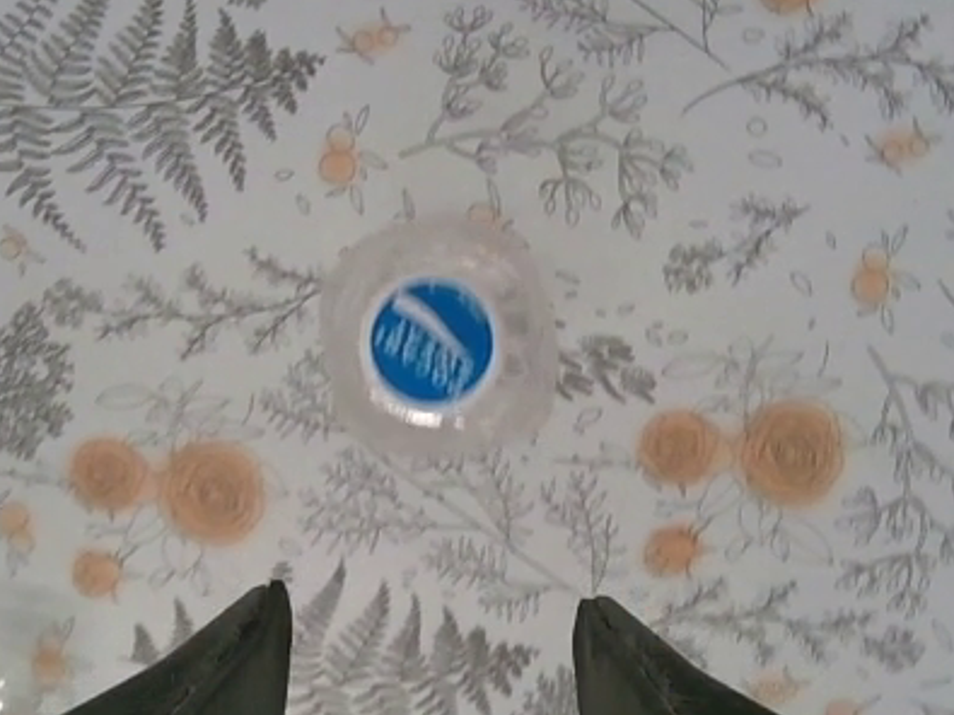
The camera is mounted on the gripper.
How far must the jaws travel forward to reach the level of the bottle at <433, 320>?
6.4 centimetres

